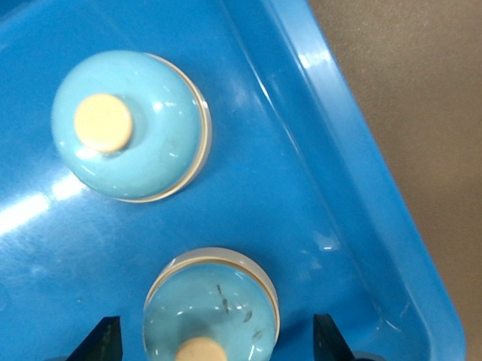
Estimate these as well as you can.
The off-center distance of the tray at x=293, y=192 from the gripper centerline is 1.5 inches to the right.
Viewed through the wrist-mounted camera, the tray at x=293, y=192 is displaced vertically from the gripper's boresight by 2.6 inches up.
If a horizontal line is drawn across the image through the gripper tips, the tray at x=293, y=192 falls above it.
